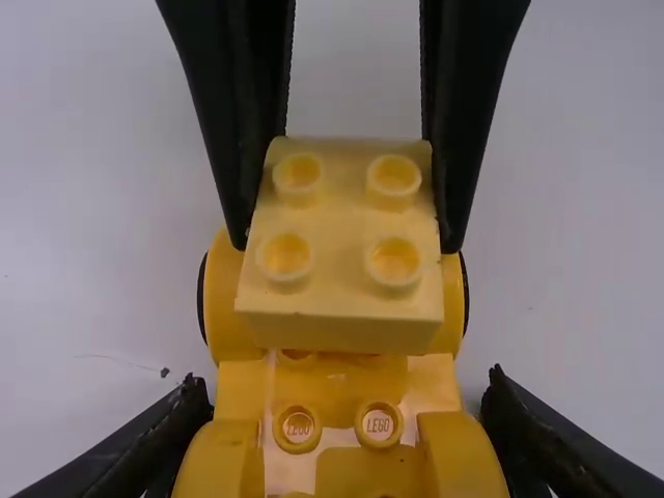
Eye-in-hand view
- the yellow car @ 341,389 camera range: 8.6 cm
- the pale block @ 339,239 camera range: 7.3 cm
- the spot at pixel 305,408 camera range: 8.2 cm
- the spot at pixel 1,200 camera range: 13.8 cm
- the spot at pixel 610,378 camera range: 10.6 cm
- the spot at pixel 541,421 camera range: 7.0 cm
